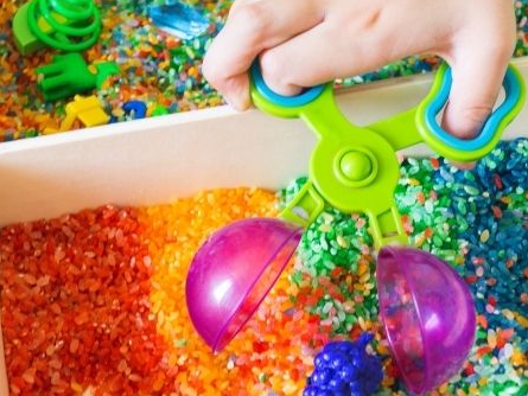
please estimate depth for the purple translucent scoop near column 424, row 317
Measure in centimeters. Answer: 55.4cm.
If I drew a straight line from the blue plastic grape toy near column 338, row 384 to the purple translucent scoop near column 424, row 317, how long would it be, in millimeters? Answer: 37mm.
